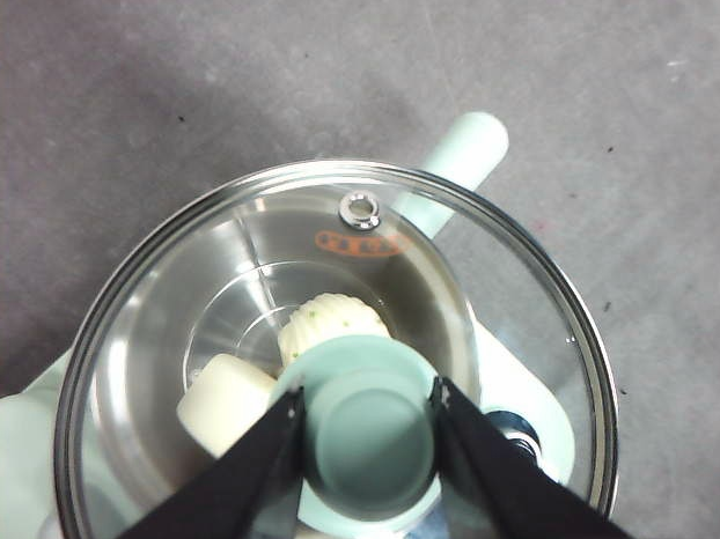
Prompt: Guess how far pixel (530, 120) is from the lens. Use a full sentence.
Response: Pixel (530, 120) has a depth from the camera of 0.409 metres.

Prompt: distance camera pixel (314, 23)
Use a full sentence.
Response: Looking through the camera, pixel (314, 23) is about 0.402 metres away.

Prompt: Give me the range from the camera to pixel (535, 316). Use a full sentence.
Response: The camera is separated from pixel (535, 316) by 0.379 metres.

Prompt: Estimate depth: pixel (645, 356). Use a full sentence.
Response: Seen from the camera, pixel (645, 356) lies at a depth of 0.383 metres.

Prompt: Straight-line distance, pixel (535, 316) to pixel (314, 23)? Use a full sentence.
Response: Between pixel (535, 316) and pixel (314, 23), the distance is 0.275 metres.

